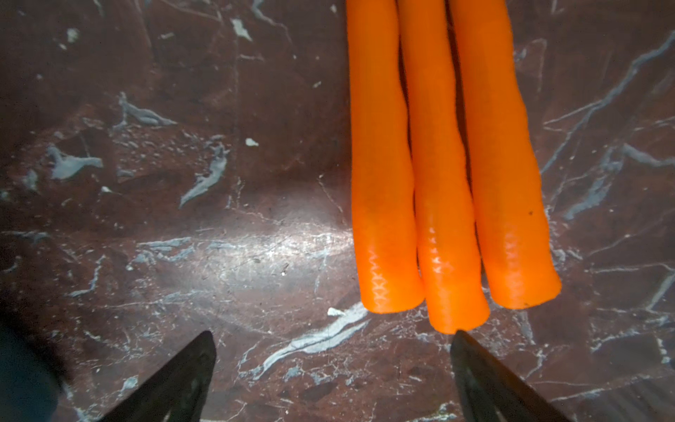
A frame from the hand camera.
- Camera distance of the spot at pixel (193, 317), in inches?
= 5.6
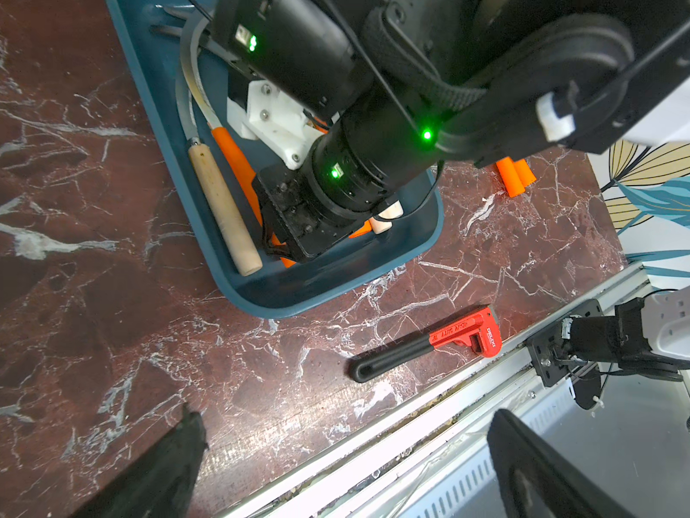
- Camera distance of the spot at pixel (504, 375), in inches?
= 16.0
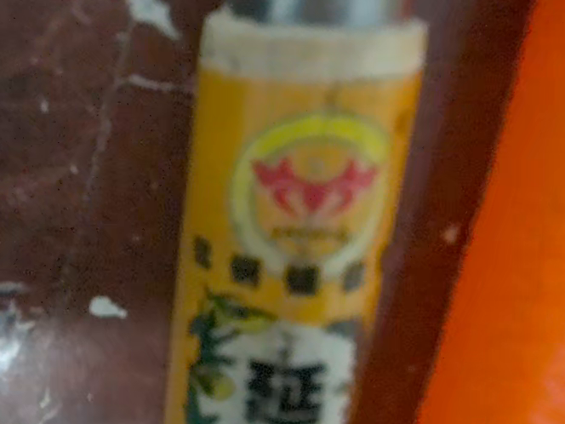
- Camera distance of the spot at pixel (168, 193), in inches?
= 3.0
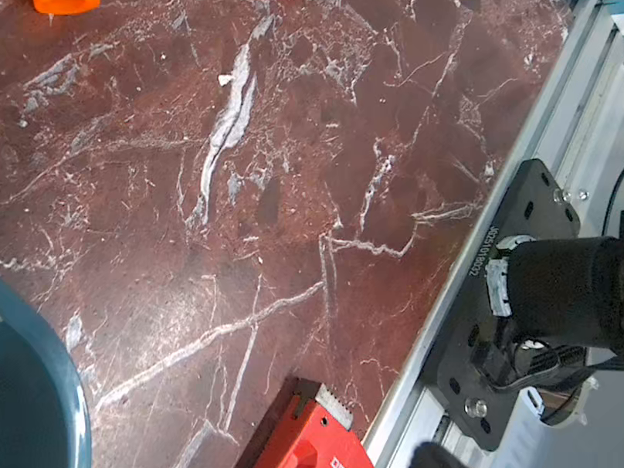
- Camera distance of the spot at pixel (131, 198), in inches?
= 9.4
